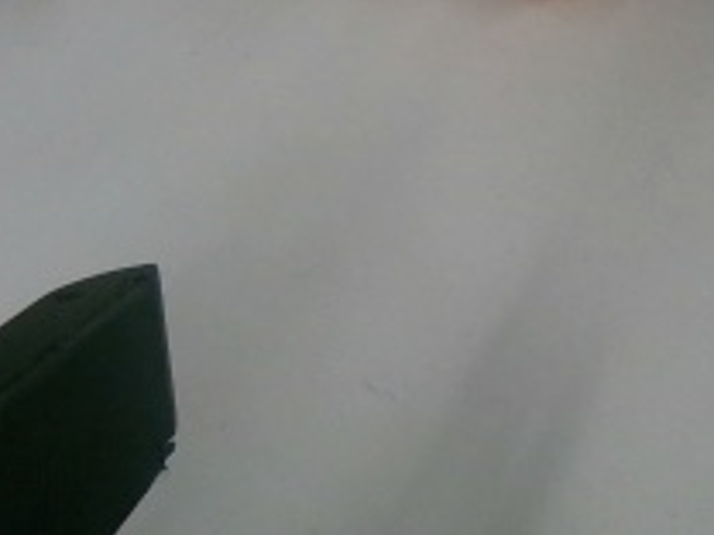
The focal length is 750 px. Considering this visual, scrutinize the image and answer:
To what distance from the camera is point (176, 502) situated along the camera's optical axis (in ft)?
0.674

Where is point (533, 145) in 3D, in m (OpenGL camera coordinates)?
(0.065, 0.045, -0.265)

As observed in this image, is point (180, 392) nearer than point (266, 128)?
Yes

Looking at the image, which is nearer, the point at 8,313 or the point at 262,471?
the point at 262,471

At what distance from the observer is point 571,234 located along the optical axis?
9.71 inches

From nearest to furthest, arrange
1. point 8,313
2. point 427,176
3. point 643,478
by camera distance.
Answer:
1. point 643,478
2. point 8,313
3. point 427,176

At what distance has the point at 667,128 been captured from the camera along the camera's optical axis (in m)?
0.270

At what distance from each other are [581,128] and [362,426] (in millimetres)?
139

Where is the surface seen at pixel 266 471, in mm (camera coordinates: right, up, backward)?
(-24, -55, -209)

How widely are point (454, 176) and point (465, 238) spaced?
0.083 ft

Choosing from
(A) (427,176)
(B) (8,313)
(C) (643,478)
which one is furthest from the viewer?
(A) (427,176)

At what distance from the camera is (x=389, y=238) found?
0.807ft

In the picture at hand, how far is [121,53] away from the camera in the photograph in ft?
0.936

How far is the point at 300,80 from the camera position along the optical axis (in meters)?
0.279

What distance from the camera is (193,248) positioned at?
0.801 ft

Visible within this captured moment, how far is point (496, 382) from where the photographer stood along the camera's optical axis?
0.221 m

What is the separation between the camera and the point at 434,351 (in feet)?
0.742

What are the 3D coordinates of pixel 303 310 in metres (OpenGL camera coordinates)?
(-0.015, -0.013, -0.233)

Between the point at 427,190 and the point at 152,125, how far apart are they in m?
0.098

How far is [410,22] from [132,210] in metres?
0.130

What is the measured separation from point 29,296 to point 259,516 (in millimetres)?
96

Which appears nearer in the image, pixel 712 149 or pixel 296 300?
pixel 296 300

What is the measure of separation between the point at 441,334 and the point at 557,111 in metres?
0.104
